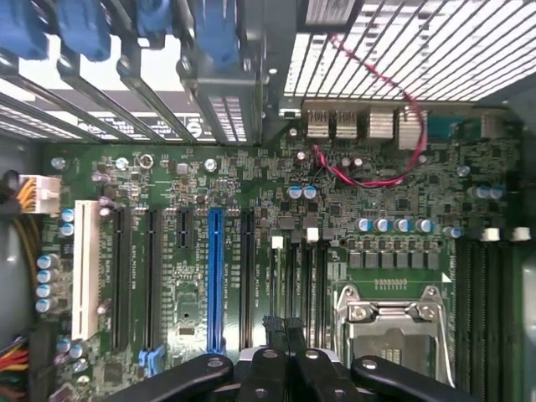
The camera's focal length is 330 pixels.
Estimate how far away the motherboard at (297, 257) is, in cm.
21.9
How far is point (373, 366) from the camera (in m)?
0.091
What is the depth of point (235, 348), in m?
0.217
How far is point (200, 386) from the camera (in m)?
0.082
